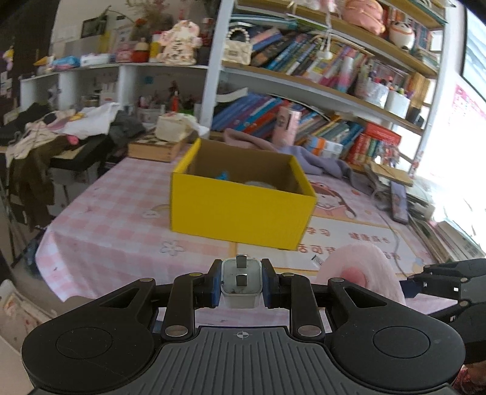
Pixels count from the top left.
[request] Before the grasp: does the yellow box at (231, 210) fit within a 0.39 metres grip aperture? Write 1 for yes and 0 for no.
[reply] 1
